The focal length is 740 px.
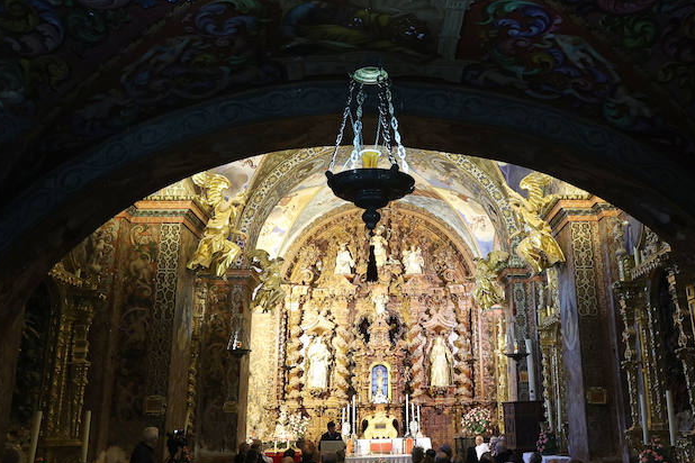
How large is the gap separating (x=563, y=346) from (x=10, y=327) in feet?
28.9

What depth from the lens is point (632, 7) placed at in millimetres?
5341

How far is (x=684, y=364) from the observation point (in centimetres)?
899

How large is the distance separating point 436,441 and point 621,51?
15594mm

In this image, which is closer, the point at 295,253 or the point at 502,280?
the point at 502,280

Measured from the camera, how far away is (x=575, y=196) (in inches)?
463

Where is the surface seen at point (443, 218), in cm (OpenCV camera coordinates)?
(255, -35, 1928)

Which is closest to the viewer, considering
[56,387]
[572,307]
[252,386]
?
[56,387]

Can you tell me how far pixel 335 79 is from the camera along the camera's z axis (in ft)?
22.2

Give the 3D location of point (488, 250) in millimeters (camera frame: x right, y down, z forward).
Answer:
(3560, 454, 18399)

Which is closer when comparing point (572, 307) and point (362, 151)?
point (362, 151)

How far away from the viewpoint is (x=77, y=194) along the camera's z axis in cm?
674

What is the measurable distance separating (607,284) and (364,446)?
945 centimetres

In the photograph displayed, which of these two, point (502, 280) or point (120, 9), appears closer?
point (120, 9)

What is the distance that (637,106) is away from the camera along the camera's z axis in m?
6.18

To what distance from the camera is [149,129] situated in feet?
22.4

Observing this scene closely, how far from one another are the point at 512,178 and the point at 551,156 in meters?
6.89

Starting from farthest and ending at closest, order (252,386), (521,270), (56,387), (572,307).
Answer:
(252,386) > (521,270) > (572,307) > (56,387)

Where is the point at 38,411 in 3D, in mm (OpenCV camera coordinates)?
(-3611, 2112, 9555)

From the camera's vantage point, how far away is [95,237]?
10.6 meters

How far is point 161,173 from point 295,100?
55.5 inches

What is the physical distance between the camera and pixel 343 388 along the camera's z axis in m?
20.3

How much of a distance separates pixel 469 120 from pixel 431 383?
14365 mm
